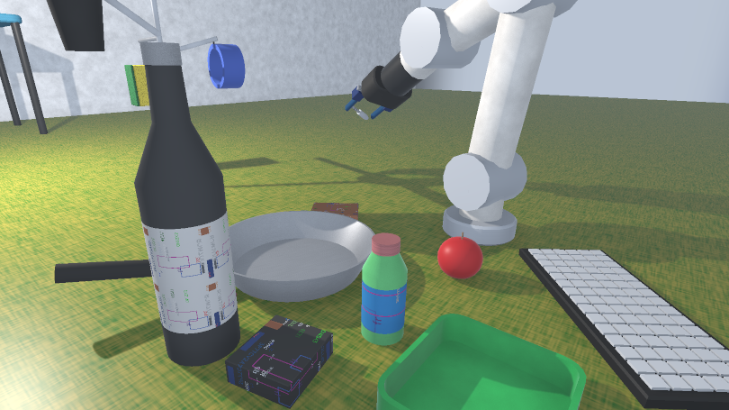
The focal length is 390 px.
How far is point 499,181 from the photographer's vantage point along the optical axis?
0.639m

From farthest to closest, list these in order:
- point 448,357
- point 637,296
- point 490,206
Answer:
point 490,206, point 637,296, point 448,357

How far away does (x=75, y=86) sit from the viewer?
2182 millimetres

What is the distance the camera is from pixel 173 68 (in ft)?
1.044

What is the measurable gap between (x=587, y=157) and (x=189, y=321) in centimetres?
137.3

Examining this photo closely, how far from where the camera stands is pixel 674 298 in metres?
0.528

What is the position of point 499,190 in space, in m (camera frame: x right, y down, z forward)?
(0.218, -0.023, 0.643)

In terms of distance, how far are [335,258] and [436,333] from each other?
0.237 meters

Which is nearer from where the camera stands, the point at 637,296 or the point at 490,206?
the point at 637,296

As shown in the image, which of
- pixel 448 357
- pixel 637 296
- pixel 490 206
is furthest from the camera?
pixel 490 206

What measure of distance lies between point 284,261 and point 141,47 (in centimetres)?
35.6

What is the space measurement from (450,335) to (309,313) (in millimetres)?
169

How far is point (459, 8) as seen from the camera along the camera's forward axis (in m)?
0.622

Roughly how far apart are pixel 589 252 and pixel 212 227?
555mm

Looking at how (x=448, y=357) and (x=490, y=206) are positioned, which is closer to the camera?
(x=448, y=357)

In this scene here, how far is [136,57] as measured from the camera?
2412 mm

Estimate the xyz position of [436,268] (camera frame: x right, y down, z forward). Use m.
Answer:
(0.108, 0.096, 0.590)

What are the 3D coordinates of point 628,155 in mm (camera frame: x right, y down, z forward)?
(912, -170, 1388)

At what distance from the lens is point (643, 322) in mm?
450

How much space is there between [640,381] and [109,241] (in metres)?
0.752

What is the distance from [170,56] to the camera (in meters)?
0.314

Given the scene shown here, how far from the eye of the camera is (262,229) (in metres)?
0.650
